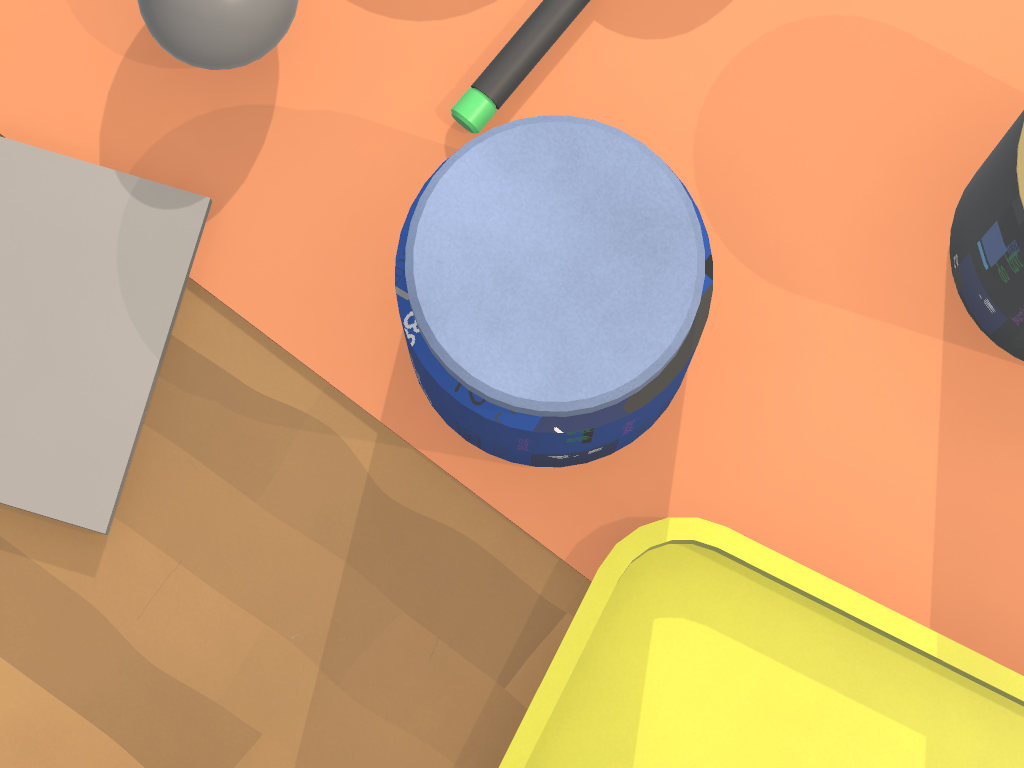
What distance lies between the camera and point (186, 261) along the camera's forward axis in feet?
2.74

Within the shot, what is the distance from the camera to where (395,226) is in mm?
842

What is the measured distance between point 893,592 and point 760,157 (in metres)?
0.12

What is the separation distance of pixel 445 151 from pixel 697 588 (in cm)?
13.6

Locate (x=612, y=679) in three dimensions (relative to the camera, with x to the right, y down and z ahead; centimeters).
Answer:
(2.6, 7.8, 82.4)

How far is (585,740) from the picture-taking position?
822 mm

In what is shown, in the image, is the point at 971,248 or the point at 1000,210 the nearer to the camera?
the point at 1000,210

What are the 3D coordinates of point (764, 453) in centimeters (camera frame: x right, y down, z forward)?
(6.7, 1.8, 83.4)

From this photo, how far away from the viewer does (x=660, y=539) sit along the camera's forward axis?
2.674 ft

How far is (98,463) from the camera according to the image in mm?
828

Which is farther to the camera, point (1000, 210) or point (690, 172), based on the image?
point (690, 172)

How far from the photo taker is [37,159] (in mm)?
839

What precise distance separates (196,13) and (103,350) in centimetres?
9.4

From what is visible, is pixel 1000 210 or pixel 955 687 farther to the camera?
pixel 955 687

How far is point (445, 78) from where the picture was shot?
847 mm

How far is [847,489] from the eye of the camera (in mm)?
833

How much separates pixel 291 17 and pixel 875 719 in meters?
0.24

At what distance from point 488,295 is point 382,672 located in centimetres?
14.3

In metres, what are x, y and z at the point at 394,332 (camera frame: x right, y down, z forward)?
(-0.031, -0.014, 0.838)

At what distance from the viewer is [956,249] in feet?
2.70

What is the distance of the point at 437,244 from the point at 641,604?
0.465ft
